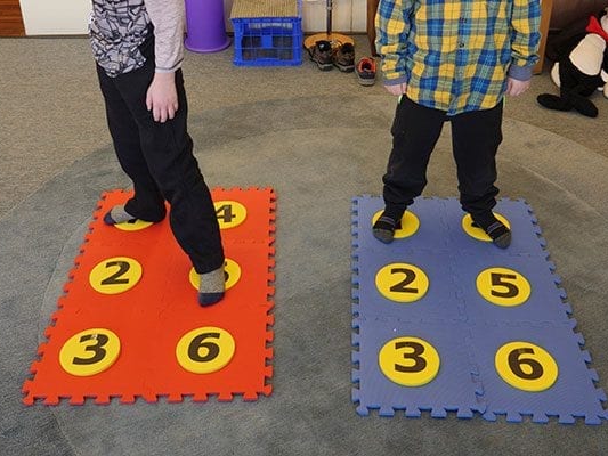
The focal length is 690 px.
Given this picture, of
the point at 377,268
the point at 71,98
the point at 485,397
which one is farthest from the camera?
the point at 71,98

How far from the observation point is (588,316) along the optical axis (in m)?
1.67

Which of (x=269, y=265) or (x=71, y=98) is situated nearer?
(x=269, y=265)

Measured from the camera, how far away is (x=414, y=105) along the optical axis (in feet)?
5.37

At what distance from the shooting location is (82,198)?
2.06 meters

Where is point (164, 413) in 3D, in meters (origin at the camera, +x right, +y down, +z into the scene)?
(-0.29, 0.39, 1.47)

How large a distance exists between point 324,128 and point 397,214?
1.95 ft

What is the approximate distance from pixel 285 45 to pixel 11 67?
3.56 ft

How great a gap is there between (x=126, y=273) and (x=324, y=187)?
647mm

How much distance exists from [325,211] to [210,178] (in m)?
0.39

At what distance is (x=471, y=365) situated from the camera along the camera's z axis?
1.54 meters

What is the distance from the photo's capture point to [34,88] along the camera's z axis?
2621 mm

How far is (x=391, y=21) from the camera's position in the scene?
1.52m

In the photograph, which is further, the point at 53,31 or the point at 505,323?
the point at 53,31

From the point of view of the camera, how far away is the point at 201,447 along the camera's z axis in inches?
55.1

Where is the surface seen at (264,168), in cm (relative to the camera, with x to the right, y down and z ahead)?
(-13, -19, 217)

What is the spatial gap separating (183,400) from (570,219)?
1.19 m

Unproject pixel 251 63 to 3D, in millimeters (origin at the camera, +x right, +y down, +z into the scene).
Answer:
(-208, -653, 2749)

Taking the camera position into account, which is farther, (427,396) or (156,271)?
(156,271)

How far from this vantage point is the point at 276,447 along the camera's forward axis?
1.40 metres

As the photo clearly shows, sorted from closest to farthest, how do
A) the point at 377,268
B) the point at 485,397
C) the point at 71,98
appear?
1. the point at 485,397
2. the point at 377,268
3. the point at 71,98

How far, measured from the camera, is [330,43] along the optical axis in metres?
2.75

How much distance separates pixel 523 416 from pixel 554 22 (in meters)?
1.95
